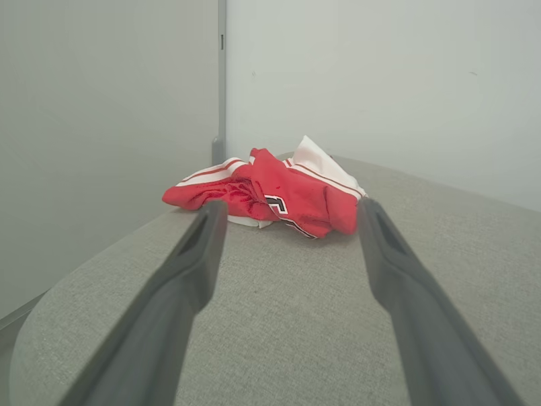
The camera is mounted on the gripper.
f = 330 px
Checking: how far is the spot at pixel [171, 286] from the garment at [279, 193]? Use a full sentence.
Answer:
Taking depth into account, the spot at pixel [171, 286] and the garment at [279, 193] are 0.260 meters apart.
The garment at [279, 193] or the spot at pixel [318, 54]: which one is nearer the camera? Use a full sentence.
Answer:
Of the two, the garment at [279, 193] and the spot at pixel [318, 54], the one nearest the camera is the garment at [279, 193].
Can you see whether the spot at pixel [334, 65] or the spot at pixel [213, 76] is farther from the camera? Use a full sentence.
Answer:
Between the spot at pixel [334, 65] and the spot at pixel [213, 76], the one lying at greater depth is the spot at pixel [213, 76].
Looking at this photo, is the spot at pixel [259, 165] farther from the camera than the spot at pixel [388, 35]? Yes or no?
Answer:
no
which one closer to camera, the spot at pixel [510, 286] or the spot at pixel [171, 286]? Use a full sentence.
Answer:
The nearer to the camera, of the spot at pixel [510, 286] and the spot at pixel [171, 286], is the spot at pixel [171, 286].
